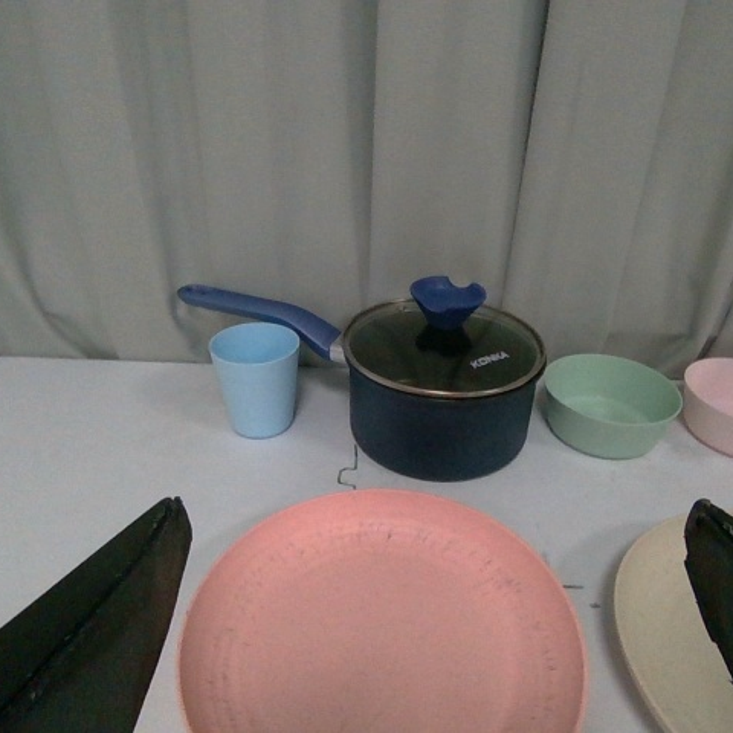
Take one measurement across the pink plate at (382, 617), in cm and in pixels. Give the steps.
Physical span ≈ 22.3 cm
Edge pixels: (188, 610), (574, 610)
Apparent span = 574 - 188 = 386 px
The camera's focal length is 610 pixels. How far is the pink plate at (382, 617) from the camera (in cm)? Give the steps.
Distance = focal length · physical span / apparent span = 610 · 22.3 / 386 = 35.2 cm
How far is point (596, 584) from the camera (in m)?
0.416
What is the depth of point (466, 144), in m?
0.498
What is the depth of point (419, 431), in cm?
47.4
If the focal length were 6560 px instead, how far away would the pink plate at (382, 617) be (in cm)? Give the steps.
Distance = focal length · physical span / apparent span = 6560 · 22.3 / 386 = 379.0 cm
